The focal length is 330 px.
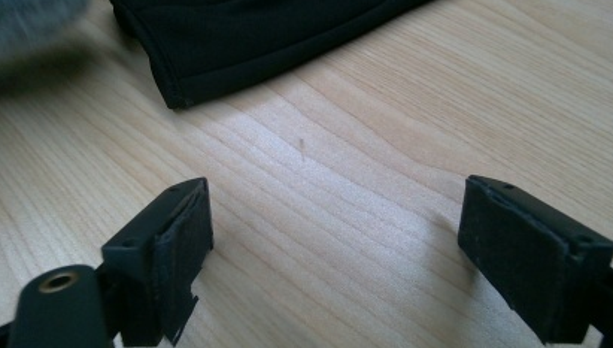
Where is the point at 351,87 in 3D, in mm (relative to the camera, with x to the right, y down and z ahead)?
(18, -36, 134)

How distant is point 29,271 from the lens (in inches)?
3.90

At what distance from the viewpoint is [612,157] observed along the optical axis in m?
0.12

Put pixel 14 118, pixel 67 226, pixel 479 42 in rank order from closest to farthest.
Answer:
pixel 67 226 < pixel 14 118 < pixel 479 42

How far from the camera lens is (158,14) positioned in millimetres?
123

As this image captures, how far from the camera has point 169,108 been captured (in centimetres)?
12.5

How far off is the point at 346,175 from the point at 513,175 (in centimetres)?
5.9

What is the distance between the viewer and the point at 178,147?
120 mm

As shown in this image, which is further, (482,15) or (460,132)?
(482,15)

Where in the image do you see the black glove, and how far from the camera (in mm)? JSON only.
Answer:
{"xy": [275, 38], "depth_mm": 132}

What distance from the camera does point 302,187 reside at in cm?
11.2

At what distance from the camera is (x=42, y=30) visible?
11.7 centimetres

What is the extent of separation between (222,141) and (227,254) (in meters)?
0.04

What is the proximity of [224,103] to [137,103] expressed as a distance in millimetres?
35

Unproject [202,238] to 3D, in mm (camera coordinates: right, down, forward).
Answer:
(-26, 16, 81)

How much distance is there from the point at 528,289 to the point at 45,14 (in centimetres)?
16.8

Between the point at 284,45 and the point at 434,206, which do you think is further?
the point at 284,45

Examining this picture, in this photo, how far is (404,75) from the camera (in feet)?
0.45
